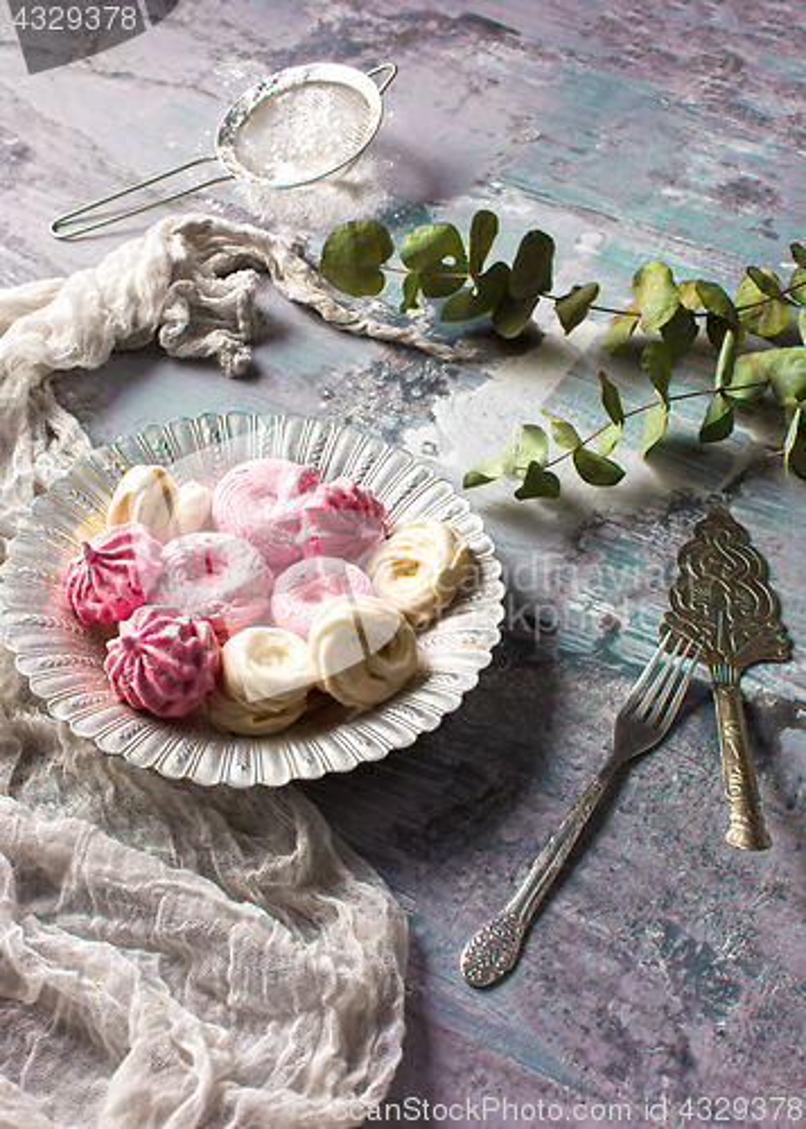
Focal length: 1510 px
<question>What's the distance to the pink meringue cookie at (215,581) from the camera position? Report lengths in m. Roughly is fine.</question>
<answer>The depth is 0.59 m.</answer>
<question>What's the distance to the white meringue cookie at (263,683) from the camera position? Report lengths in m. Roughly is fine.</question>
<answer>The depth is 0.56 m.</answer>
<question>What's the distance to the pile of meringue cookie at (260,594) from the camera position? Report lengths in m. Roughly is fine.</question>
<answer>The depth is 0.59 m.</answer>
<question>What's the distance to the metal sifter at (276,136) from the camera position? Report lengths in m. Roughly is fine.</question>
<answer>The depth is 0.84 m.</answer>
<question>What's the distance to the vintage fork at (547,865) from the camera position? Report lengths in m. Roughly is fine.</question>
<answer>The depth is 0.56 m.</answer>
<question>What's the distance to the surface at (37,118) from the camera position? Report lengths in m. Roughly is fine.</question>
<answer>The depth is 0.88 m.</answer>
